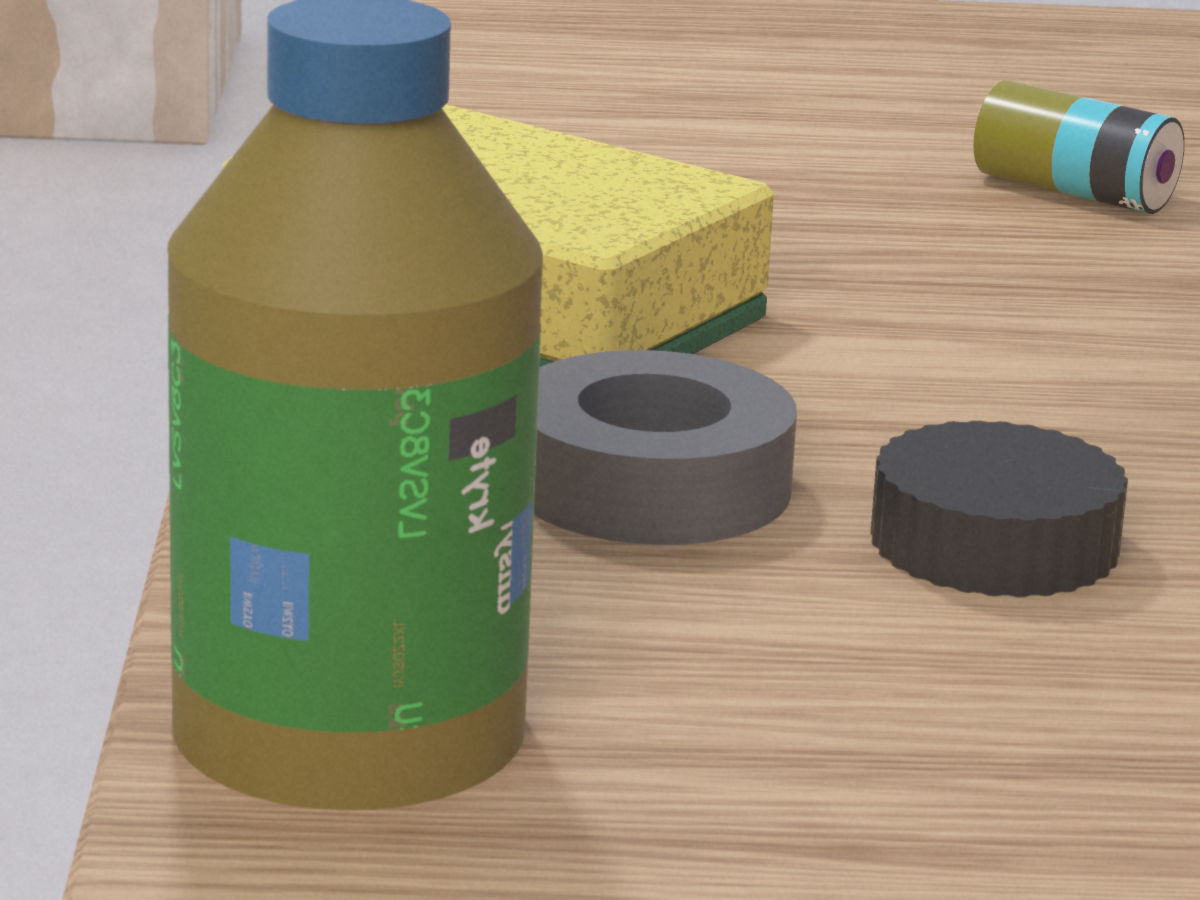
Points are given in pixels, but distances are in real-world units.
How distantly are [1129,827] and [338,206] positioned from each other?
0.568 feet

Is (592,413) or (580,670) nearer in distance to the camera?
(580,670)

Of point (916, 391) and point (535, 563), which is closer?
point (535, 563)

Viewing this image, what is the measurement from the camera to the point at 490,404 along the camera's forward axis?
1.794 feet

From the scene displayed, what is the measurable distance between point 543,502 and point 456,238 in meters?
0.146

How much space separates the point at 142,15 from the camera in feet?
9.882

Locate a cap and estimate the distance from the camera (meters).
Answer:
[998,508], 0.652 meters

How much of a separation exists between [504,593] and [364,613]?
2.8 cm

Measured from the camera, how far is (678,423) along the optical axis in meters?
0.707

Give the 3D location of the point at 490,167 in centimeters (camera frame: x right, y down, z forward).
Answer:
(-2.6, -6.7, 78.2)

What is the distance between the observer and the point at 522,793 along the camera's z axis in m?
0.572

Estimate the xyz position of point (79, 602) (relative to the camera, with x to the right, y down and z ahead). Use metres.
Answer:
(-0.341, 0.100, 2.170)

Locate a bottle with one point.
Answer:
(352,432)

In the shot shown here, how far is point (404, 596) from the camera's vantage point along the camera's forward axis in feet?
1.806

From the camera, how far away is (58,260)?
276.5cm

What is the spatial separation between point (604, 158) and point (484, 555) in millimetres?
251

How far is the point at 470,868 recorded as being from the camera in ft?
1.799

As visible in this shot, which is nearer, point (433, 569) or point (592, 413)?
point (433, 569)

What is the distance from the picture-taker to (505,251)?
1.789 ft
